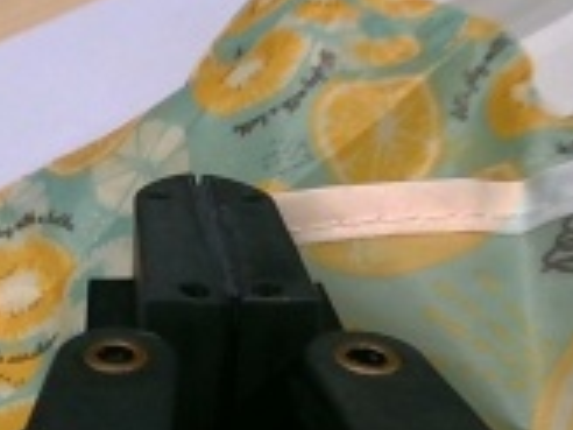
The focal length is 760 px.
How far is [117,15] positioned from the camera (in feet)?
1.431

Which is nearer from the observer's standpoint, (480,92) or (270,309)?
(270,309)

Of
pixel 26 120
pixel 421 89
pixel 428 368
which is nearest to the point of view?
pixel 428 368

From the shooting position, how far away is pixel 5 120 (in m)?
0.364

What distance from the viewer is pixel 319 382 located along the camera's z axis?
0.243 ft

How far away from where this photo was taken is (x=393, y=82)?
284 mm

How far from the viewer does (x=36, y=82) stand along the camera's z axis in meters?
0.389

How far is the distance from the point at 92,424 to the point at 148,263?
0.103 ft

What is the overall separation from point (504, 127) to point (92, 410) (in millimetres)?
234

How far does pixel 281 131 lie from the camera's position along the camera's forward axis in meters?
0.265

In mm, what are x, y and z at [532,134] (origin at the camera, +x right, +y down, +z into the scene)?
(79, -26, 269)

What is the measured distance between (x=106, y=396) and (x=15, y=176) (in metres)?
0.290

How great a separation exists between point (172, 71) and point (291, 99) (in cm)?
14.1

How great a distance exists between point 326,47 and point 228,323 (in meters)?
0.217

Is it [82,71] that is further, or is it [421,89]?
[82,71]

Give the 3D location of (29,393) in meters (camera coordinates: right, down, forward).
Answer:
(-0.083, 0.058, 0.234)

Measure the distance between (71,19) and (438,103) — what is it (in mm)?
242

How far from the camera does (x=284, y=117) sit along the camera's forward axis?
0.268 m

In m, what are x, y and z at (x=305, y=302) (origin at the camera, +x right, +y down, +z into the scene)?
(0.002, 0.010, 0.087)

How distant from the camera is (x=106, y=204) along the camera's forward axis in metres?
0.281

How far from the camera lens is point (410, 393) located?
0.073 meters

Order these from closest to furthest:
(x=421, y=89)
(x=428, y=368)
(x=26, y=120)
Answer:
(x=428, y=368), (x=421, y=89), (x=26, y=120)
